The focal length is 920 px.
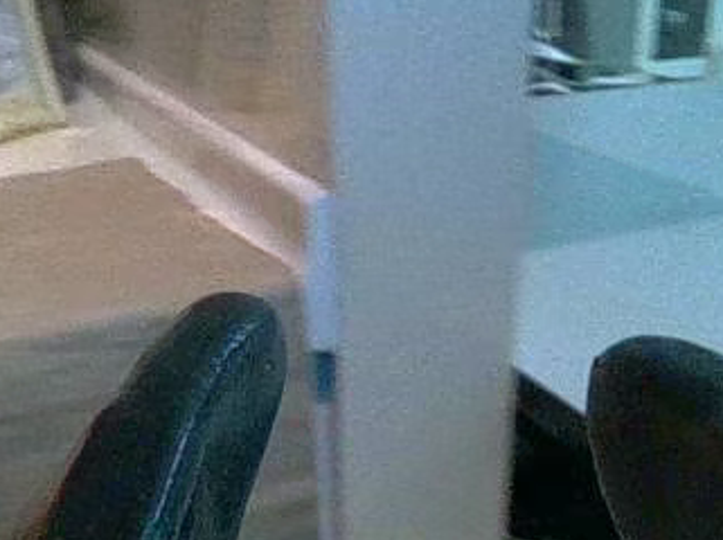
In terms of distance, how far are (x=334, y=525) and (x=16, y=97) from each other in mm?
385

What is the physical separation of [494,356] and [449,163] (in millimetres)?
108

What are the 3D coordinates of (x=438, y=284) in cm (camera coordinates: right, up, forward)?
(3.5, -0.7, 42.2)

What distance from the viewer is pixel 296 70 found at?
15.56 inches

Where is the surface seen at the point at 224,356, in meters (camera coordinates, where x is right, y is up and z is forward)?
(-0.013, -0.008, 0.089)

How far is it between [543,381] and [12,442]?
0.874 feet

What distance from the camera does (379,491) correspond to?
45.2 centimetres

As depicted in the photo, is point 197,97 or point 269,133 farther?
point 197,97

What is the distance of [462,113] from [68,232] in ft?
0.607

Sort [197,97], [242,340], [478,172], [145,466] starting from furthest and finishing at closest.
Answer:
[197,97] → [478,172] → [242,340] → [145,466]

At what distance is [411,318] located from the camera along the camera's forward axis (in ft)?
1.382

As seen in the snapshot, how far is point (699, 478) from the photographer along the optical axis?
0.079m

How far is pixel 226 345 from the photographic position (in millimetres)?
92

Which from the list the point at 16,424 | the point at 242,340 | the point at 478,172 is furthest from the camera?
the point at 478,172

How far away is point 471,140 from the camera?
0.403 m

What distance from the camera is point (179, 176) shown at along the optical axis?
1.683 ft

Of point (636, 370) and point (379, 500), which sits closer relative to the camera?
point (636, 370)

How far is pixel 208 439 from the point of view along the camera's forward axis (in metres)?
0.076

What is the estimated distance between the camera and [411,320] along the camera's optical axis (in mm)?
422

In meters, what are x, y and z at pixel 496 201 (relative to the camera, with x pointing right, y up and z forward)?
(0.062, 0.031, 0.422)

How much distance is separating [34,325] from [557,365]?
28.1 cm

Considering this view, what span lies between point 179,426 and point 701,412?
1.80 inches

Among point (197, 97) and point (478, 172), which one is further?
point (197, 97)
